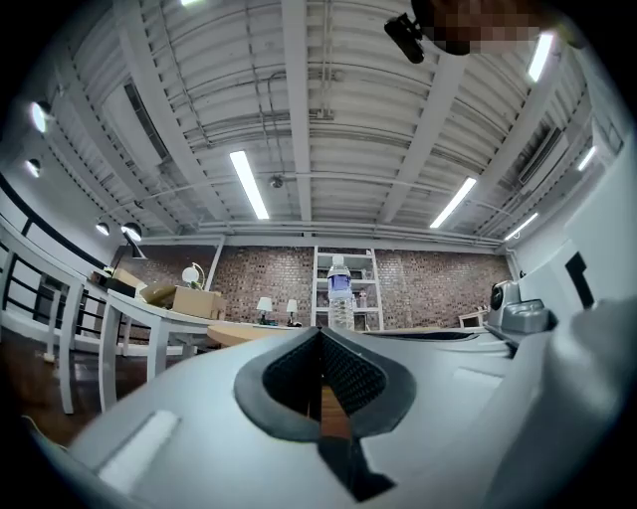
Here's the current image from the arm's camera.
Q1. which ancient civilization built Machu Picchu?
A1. Machu Picchu was built by the Inca.

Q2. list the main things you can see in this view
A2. I can see a plastic bottle, a cardboard box, white-shaded lamps, a white shelf unit, tables and ceiling lights.

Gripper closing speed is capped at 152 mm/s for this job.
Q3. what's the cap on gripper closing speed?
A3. The gripper closing speed is capped at 152 mm/s.

Q4. closer to camera: the point at [276, 163] or the bottle @ [340, 293]?
A4. The bottle @ [340, 293].

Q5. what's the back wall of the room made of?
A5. The back wall is brick.

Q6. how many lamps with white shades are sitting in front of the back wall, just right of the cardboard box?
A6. There are two lamps with white shades there.

Q7. Say the depth of the point at [373, 209]. Measure in centimeters.
A7. 296 cm.

